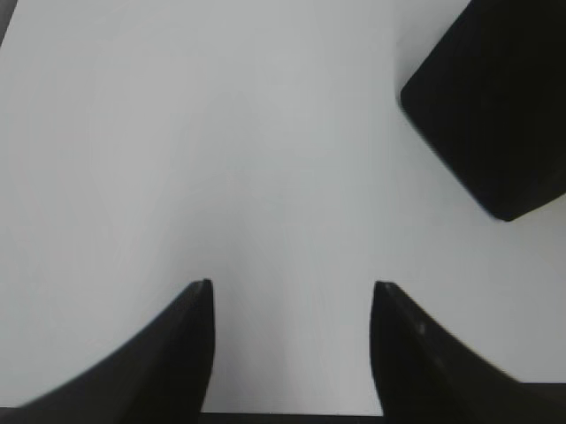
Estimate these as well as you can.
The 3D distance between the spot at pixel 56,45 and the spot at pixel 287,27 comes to 23.8cm.
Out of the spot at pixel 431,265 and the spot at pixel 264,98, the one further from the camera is the spot at pixel 264,98.
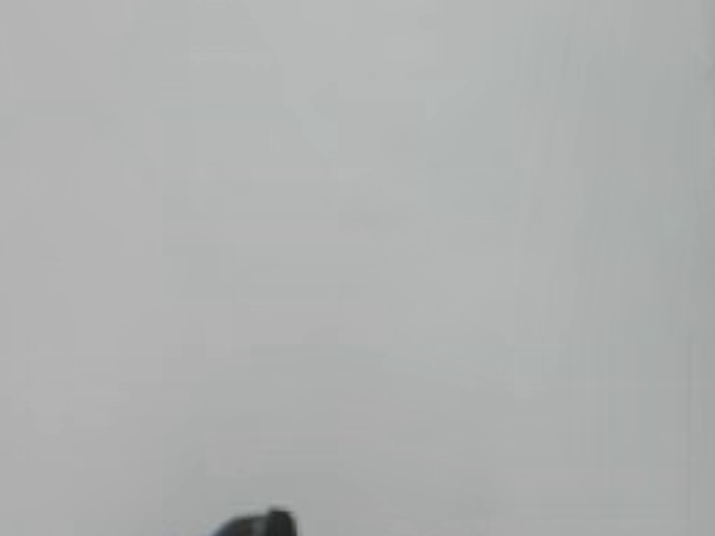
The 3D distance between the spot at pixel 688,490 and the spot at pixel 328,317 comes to 12.7cm.
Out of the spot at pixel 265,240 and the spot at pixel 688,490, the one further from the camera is the spot at pixel 265,240.
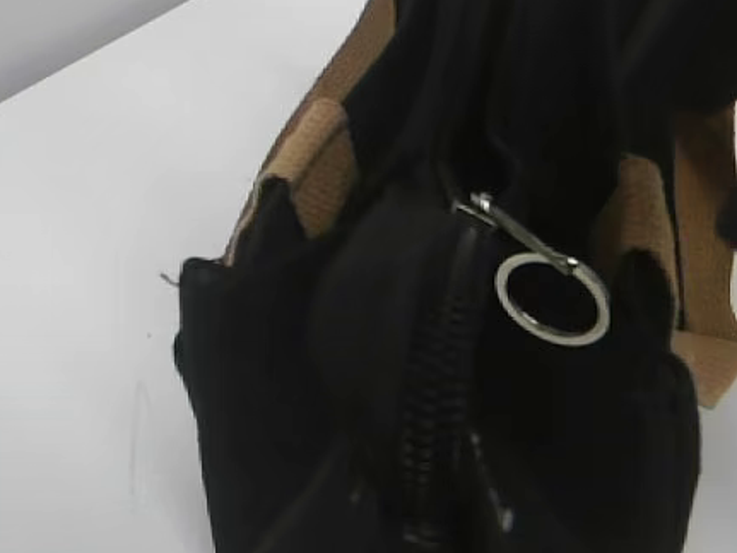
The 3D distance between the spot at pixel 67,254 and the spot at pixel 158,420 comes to 9.4cm.
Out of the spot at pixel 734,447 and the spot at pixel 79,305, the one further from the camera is the spot at pixel 79,305.
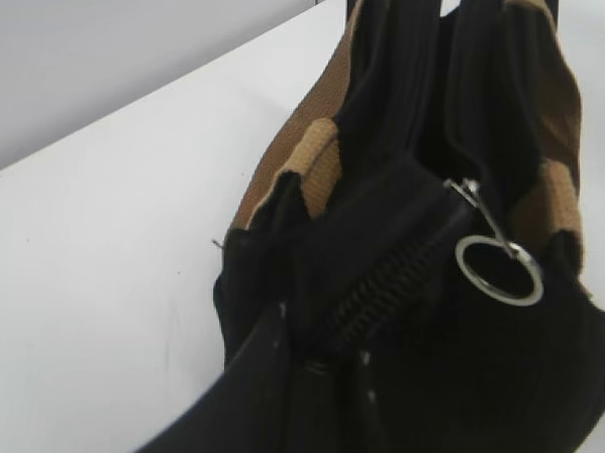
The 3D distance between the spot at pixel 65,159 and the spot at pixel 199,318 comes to 17.8cm.
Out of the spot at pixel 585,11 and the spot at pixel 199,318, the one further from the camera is the spot at pixel 585,11.
